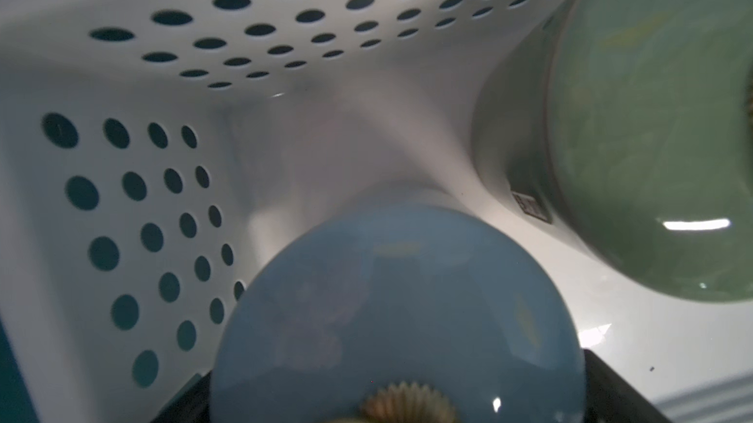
Q: If the basket at column 198, row 81 is the target, which direction of camera turn would worsen the aim, left or right?
A: right
Q: Which image half, left or right, should the arm drop a lid in so it is on the other side from the green canister at column 680, row 117?
A: left
Q: Where should a robot be, left or right of the basket at column 198, row 81, to pull it away from the side edge of the picture it's nearest?
A: right
